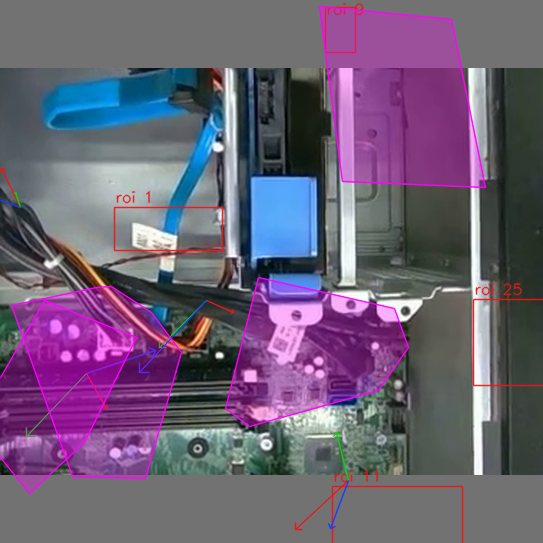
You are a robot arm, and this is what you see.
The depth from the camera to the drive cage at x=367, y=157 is 34.1cm.
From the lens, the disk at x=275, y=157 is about 18.8cm away.
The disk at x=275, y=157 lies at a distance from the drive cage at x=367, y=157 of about 16.6cm.
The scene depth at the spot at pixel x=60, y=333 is 32.2cm.
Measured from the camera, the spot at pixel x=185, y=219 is 34.1cm away.
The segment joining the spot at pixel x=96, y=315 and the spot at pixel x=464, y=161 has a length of 18.4cm.
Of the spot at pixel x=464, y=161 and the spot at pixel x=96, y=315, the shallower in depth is the spot at pixel x=464, y=161.
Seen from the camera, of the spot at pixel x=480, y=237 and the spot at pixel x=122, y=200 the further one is the spot at pixel x=122, y=200.
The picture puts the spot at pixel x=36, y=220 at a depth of 26.7cm.
